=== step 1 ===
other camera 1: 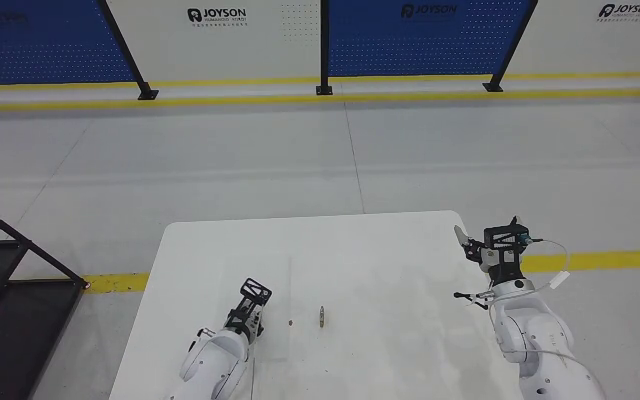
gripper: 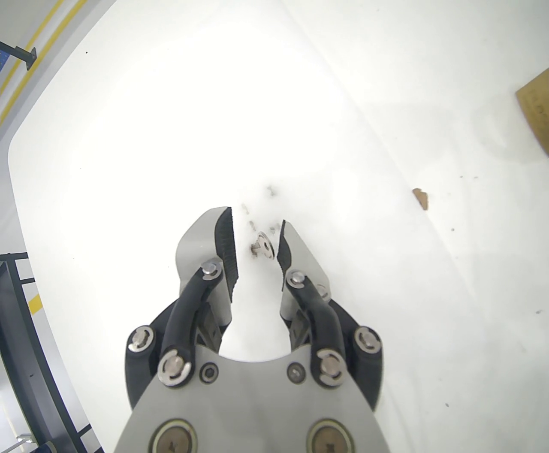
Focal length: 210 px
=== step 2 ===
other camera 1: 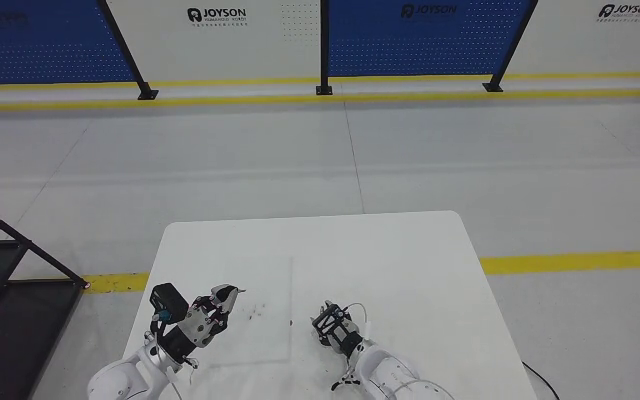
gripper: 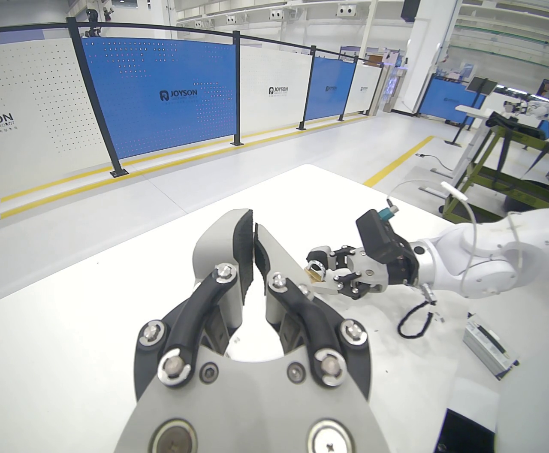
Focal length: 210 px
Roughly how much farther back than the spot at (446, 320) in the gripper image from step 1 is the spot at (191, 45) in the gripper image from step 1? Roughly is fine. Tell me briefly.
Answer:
By about 52 mm.
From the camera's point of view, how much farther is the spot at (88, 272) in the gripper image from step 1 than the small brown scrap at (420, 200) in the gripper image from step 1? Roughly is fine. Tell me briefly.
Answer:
Estimated 97 mm.
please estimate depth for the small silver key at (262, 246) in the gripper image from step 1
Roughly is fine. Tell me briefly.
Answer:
158 mm or so.
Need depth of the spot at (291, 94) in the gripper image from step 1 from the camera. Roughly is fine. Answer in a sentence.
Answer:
The depth is 150 mm.
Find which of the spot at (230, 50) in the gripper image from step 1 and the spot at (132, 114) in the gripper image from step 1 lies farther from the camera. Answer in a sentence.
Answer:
The spot at (132, 114) in the gripper image from step 1 is further.
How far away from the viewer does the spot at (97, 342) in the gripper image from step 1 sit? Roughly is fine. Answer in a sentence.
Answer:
I'd estimate 221 mm.
